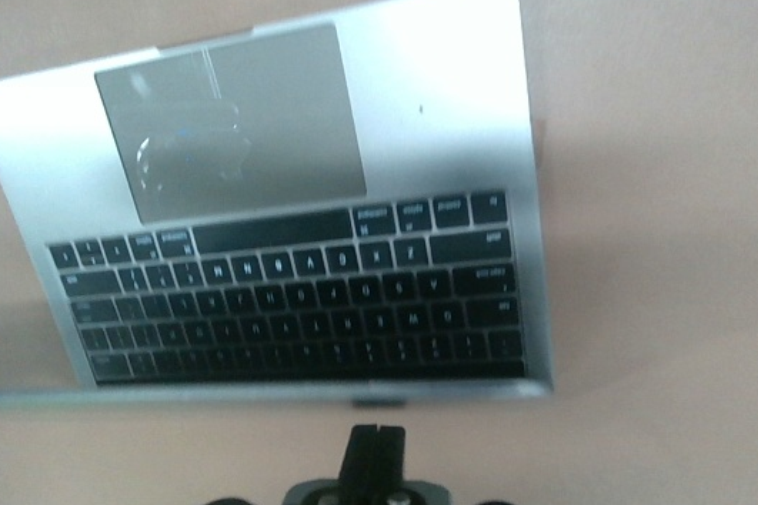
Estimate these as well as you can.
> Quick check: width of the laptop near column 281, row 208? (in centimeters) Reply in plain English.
It measures about 20.3 centimetres.
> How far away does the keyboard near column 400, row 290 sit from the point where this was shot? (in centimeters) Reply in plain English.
I'd say 29.5 centimetres.
